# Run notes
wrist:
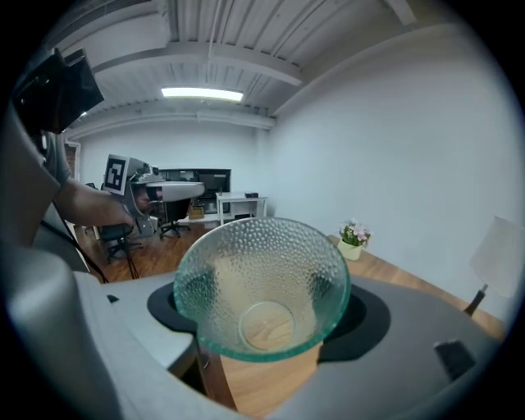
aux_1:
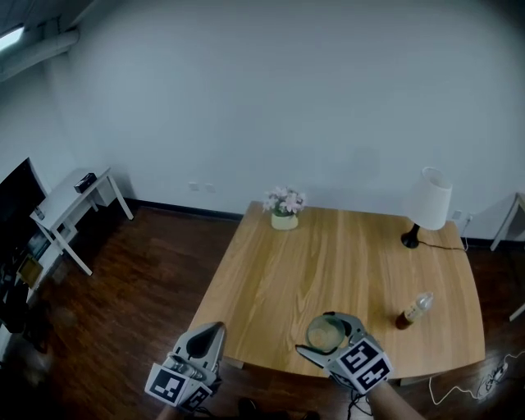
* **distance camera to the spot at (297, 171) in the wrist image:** 6.4 ft
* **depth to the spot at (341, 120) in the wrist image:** 3.6 ft
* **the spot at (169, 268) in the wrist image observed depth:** 4.2 ft
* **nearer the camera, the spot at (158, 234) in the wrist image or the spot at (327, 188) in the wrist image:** the spot at (327, 188) in the wrist image
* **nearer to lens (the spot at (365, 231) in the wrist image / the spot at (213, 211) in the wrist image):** the spot at (365, 231) in the wrist image
